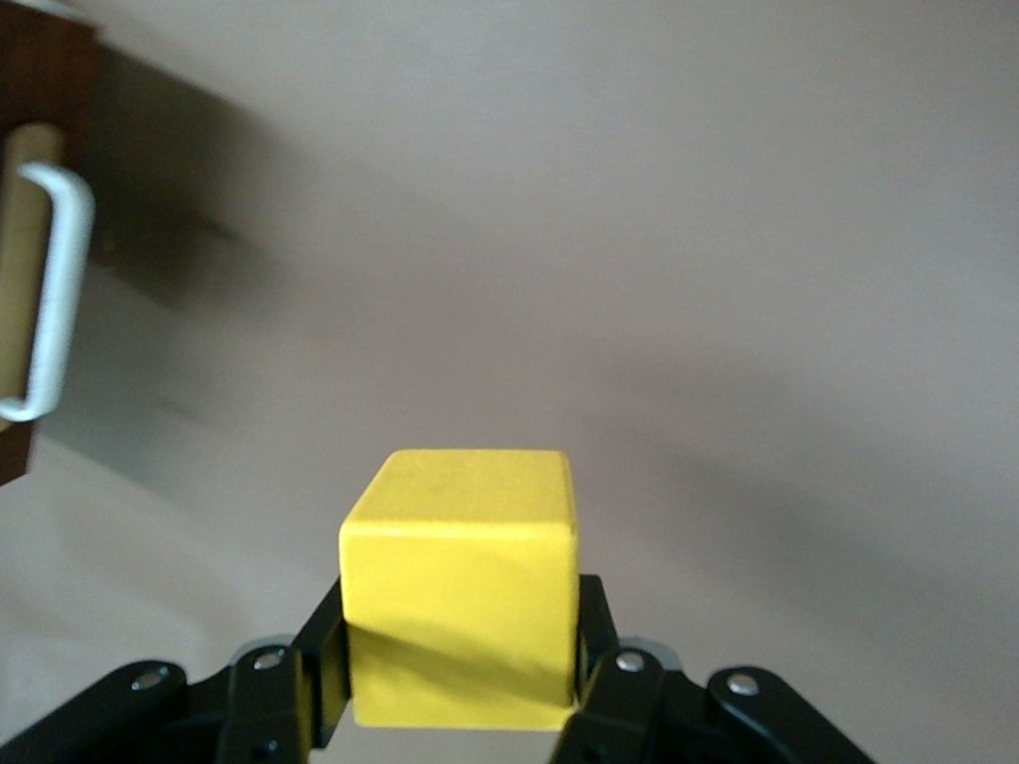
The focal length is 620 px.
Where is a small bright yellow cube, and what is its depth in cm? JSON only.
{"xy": [462, 581], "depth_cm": 12.2}
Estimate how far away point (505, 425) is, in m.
0.48
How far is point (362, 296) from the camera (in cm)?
47.9
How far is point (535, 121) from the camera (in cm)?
41.8
